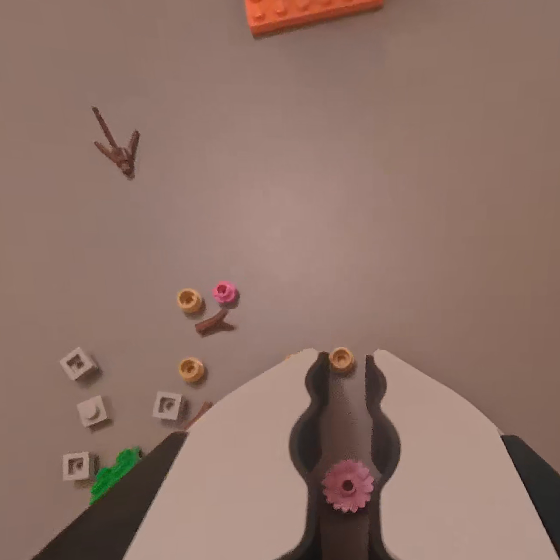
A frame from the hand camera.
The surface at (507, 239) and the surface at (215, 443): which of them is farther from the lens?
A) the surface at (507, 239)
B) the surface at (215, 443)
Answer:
A
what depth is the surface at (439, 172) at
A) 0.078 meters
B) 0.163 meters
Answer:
B
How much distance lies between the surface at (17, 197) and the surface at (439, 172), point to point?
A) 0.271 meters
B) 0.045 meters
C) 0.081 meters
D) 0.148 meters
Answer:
D
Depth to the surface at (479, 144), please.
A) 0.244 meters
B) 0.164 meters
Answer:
B
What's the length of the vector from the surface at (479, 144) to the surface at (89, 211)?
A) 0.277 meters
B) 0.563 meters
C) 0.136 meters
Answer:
C
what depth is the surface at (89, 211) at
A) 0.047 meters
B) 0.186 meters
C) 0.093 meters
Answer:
B
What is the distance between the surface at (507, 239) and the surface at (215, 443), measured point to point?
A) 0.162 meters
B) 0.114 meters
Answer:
B
